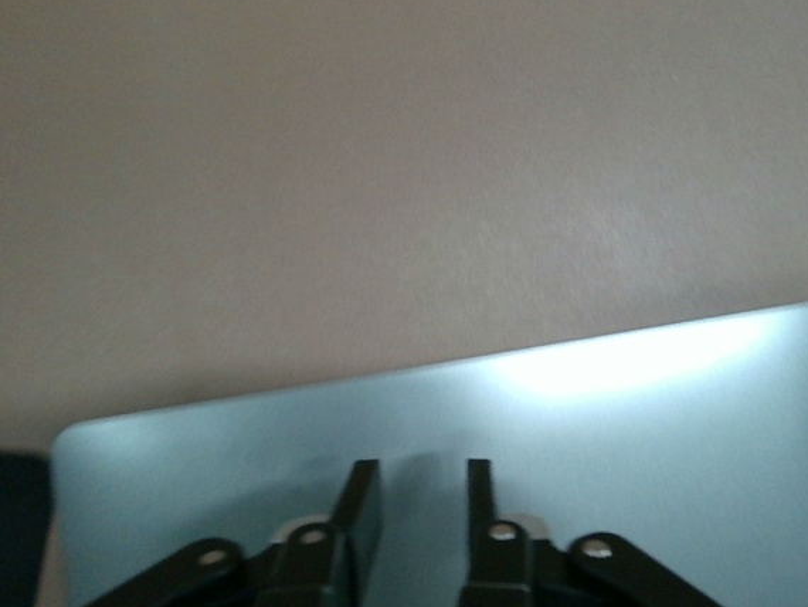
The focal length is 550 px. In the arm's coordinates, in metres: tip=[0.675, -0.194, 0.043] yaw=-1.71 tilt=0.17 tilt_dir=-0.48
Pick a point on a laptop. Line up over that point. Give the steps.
Laptop: at (703, 441)
Going straight down, the gripper lands at: (424, 457)
Offset right in the image ≈ 0.110 m
Offset up in the image ≈ 0.002 m
Image right, in the arm's axes = (cos(yaw), sin(yaw)) = (cos(-1.71), sin(-1.71)) = (-0.139, -0.990)
Image up, in the arm's axes = (-sin(yaw), cos(yaw)) = (0.990, -0.139)
Move = offset right × image right + offset up × image up = 0.110 × (-0.139, -0.990) + 0.002 × (0.990, -0.139) = (-0.013, -0.109) m
New position = tip + move = (0.675, -0.194) + (-0.013, -0.109) = (0.662, -0.303) m
Length of the move = √((-0.013)² + (-0.109)²) = 0.110 m
Already lined up (within 0.02 m)? 0.110 ≥ 0.02, so no
